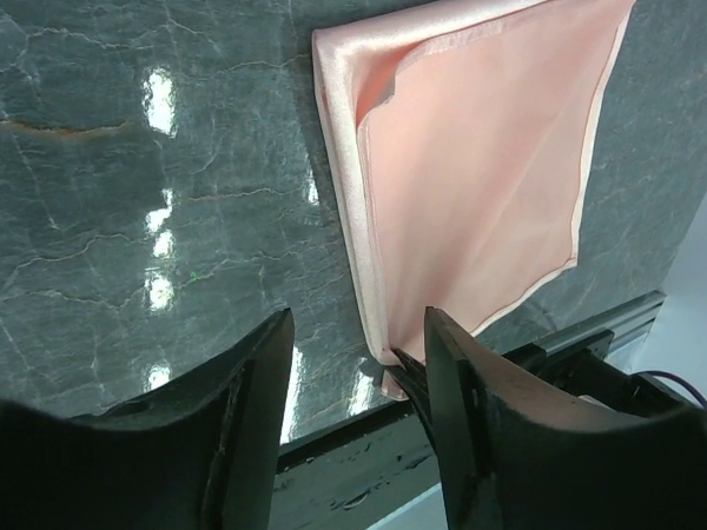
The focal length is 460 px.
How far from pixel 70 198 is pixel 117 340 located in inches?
2.45

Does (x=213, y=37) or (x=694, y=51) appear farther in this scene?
(x=694, y=51)

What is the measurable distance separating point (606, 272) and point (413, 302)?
0.33 m

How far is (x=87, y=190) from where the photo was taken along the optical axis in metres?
0.16

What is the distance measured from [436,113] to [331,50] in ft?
0.27

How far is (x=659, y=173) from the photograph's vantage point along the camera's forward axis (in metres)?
0.49

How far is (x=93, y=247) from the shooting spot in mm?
167

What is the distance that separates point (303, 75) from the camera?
18.9cm

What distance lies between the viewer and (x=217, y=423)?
0.250ft

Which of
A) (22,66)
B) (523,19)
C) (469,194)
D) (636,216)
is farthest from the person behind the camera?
(636,216)

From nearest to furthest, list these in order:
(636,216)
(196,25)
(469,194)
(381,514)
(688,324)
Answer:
(196,25) < (469,194) < (381,514) < (636,216) < (688,324)

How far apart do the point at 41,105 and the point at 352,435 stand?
0.27 m

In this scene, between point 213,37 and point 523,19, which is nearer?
point 213,37

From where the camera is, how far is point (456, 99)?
9.76 inches

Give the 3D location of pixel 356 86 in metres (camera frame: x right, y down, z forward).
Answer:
(0.001, -0.076, 0.196)

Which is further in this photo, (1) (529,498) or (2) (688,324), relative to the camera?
(2) (688,324)

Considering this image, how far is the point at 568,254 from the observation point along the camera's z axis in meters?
0.41

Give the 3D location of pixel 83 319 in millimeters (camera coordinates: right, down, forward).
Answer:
(-102, 21, 176)

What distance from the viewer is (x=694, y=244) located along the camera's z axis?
67.2 centimetres

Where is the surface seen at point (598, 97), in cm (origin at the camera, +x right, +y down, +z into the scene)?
(17.9, -12.3, 33.0)

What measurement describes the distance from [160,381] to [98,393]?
0.99 inches

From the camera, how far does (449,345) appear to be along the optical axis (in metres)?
0.11

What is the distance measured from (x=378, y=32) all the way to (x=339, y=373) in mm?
192
